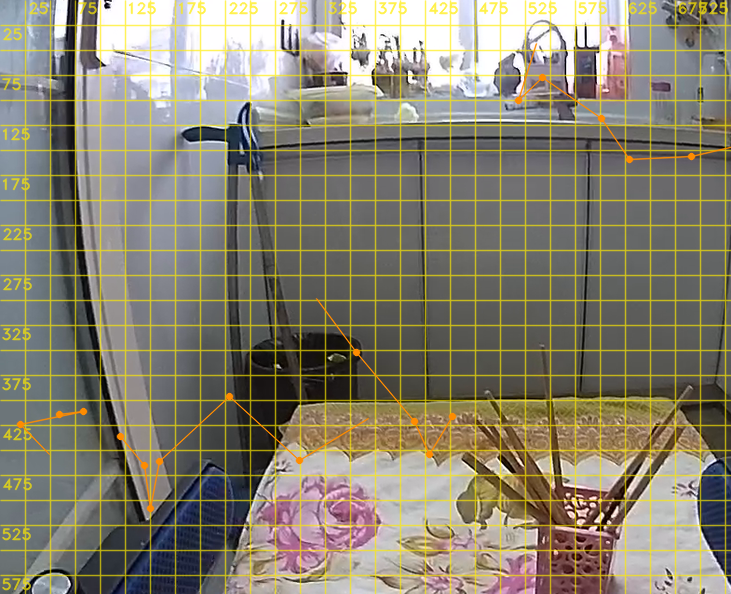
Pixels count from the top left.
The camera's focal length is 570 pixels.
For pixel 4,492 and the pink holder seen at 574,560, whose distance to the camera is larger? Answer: That would be the pink holder seen at 574,560.
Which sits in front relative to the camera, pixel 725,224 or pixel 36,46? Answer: The closer one is pixel 36,46.
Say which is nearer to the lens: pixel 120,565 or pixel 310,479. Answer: The nearer one is pixel 120,565.
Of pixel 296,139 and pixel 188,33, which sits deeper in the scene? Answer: Pixel 296,139 is further away.
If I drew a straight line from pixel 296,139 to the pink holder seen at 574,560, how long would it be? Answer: The distance is about 44.0 inches.
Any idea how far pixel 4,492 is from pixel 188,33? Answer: roughly 33.3 inches
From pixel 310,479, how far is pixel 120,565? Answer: Close to 25.6 inches.
